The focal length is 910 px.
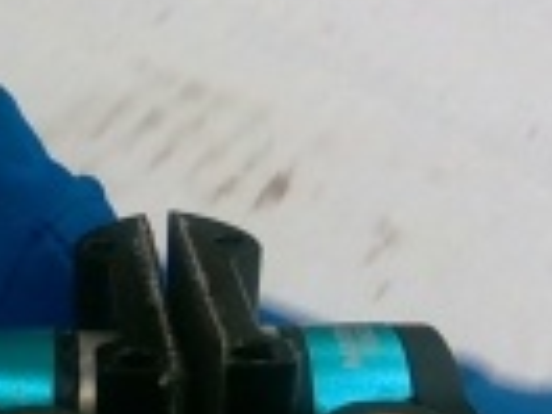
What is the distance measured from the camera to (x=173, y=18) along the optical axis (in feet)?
1.057

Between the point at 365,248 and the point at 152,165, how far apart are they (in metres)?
0.063

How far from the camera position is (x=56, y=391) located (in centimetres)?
8.0

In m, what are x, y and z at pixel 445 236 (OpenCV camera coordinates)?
(0.042, 0.008, 0.255)

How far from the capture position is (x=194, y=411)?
8.7 cm

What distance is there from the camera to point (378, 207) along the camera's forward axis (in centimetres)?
26.1

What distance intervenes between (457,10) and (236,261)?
0.884ft

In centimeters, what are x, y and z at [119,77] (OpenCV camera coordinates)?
(-5.0, -4.1, 29.0)

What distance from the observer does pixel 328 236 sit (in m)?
0.248

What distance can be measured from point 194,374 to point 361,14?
0.265 m

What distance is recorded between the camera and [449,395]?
8.8 cm

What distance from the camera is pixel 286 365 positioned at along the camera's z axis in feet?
0.267

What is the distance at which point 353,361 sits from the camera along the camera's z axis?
0.088 m

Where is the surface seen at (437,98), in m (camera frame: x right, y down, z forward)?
(0.047, -0.033, 0.305)

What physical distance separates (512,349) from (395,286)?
0.100 feet

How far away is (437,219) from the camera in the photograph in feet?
0.853
